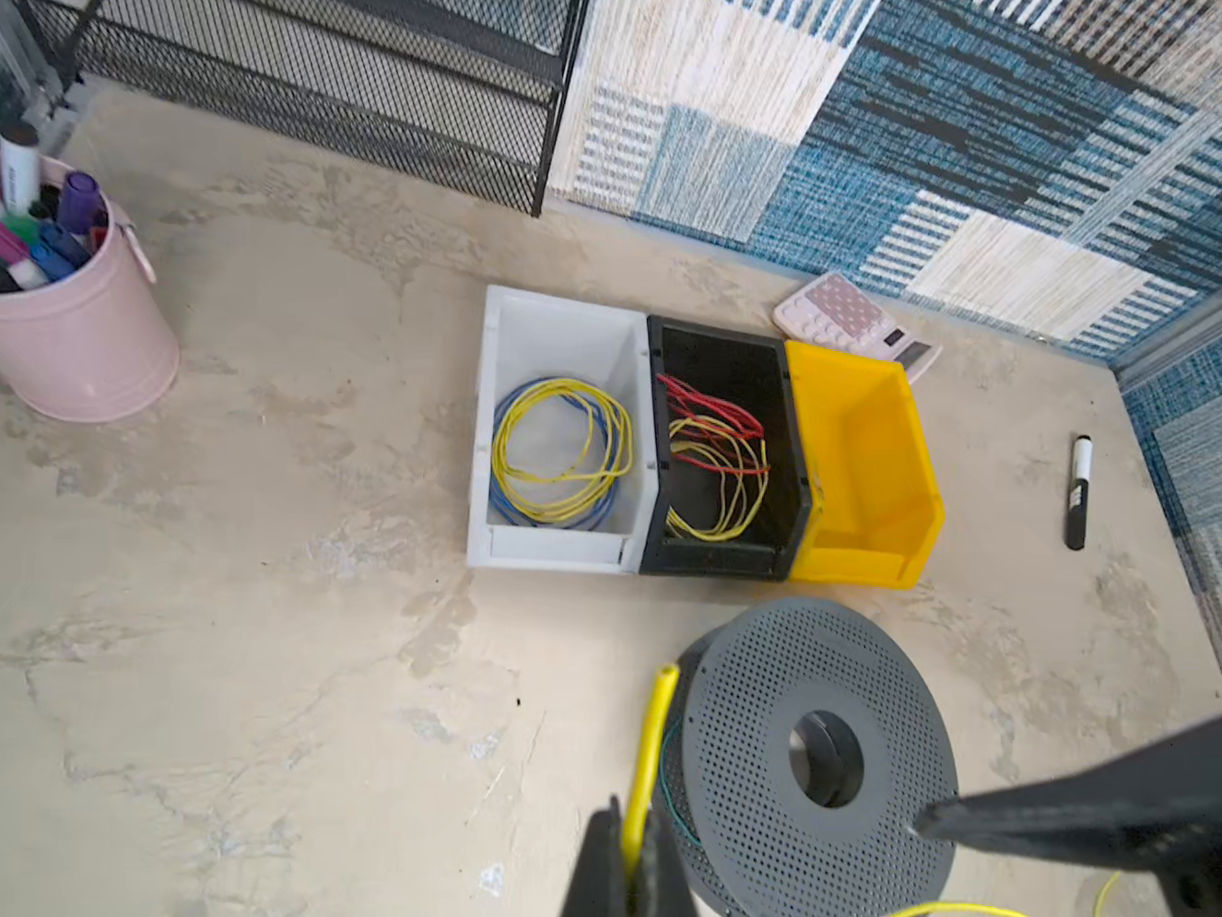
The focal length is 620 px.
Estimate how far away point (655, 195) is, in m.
0.636
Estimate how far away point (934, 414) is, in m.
0.658
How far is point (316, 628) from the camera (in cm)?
39.4
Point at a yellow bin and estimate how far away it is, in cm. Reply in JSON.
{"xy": [875, 494], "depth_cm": 55.9}
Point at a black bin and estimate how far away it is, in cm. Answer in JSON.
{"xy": [734, 363], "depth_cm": 51.9}
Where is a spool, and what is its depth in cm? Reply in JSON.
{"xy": [808, 751], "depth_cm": 45.9}
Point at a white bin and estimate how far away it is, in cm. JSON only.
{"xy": [550, 336], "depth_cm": 47.6}
